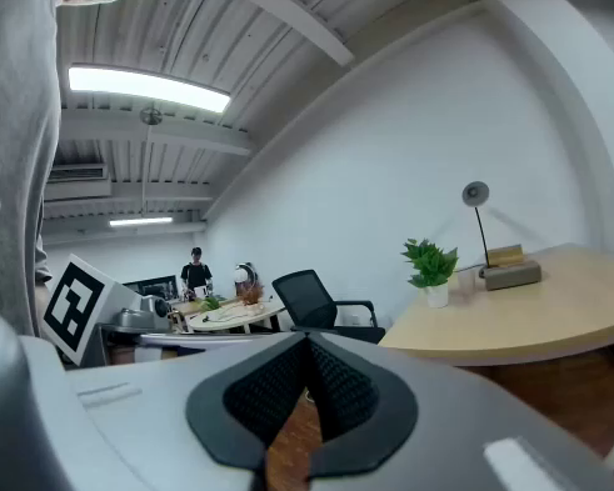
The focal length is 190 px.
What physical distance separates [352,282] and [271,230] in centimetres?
128.9

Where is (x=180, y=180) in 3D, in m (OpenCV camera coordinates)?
(-2.393, -1.227, 3.091)

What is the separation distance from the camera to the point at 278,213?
7.725ft

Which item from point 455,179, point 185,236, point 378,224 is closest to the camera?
point 455,179

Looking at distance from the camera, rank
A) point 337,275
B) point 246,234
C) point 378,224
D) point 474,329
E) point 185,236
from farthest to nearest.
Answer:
point 185,236 → point 246,234 → point 337,275 → point 378,224 → point 474,329

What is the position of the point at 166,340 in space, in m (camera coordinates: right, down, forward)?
(-0.104, 0.071, 0.113)

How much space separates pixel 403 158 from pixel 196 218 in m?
4.951

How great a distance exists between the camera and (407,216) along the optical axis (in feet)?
4.302

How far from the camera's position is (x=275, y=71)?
59.94 inches

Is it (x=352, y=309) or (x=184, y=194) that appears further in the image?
(x=184, y=194)

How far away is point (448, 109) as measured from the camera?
959mm

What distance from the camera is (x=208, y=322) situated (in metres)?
1.182

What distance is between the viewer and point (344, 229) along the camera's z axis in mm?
1712

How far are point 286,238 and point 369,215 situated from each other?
1092 mm

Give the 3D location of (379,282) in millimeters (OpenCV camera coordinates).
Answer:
(613, 319, 1524)

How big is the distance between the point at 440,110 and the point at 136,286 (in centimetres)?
578.9

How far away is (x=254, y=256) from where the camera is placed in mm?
2878

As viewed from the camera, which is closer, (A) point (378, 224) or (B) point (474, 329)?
(B) point (474, 329)

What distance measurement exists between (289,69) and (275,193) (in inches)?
56.39

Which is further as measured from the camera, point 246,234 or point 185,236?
point 185,236

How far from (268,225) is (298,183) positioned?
770mm

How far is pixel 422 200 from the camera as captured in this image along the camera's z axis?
1218 mm

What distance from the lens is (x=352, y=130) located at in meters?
1.513
